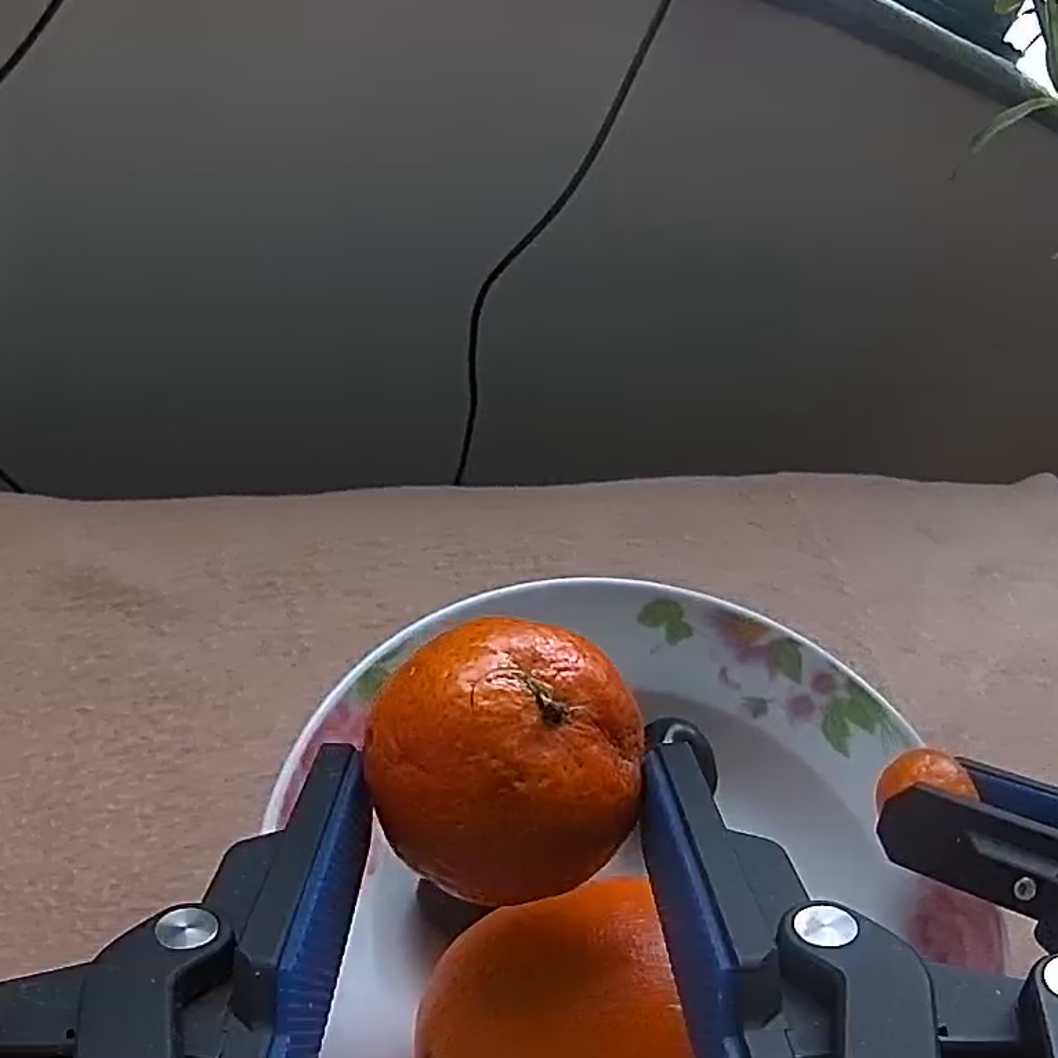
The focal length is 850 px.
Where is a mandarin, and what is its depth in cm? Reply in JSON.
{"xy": [506, 757], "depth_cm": 10.2}
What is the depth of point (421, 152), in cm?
32.2
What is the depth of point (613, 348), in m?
0.434
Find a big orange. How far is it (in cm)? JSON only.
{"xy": [593, 1054], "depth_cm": 10.8}
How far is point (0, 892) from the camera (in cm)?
15.2
